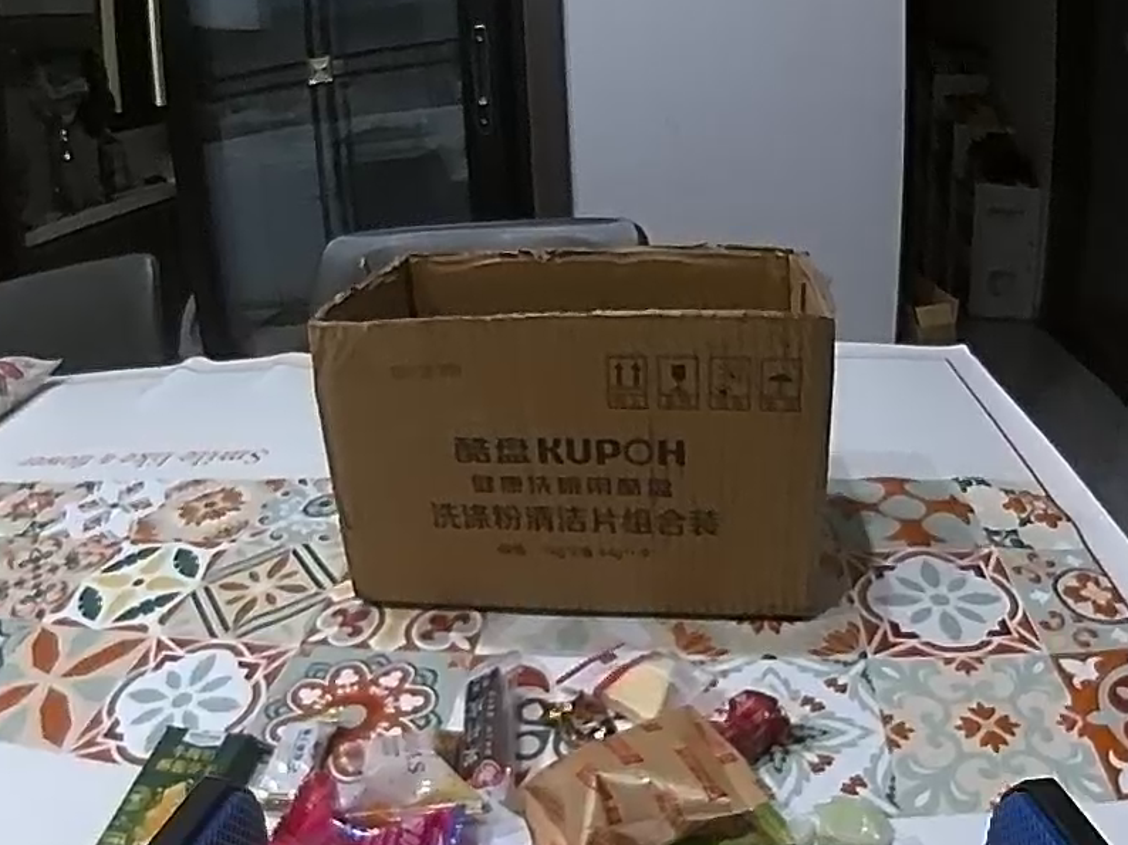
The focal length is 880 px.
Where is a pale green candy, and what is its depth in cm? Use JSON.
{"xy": [847, 822], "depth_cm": 29.3}
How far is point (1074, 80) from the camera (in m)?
2.79
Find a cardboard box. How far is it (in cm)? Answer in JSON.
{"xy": [595, 432], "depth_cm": 37.5}
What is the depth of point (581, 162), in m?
1.46
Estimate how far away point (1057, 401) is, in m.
2.63
